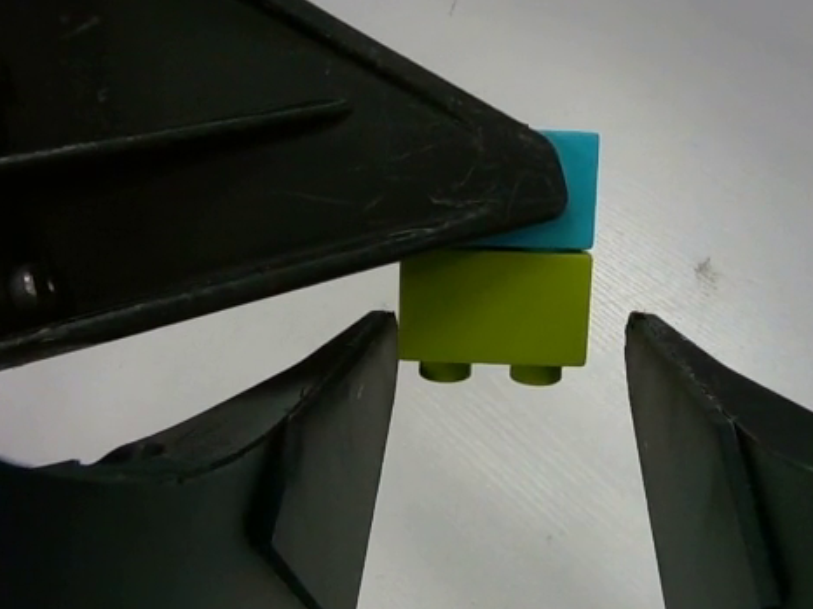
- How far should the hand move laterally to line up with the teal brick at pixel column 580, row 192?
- Right 1.1cm
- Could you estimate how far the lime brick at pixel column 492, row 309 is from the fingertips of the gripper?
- 3.7cm
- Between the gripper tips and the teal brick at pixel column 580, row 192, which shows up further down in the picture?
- The gripper tips
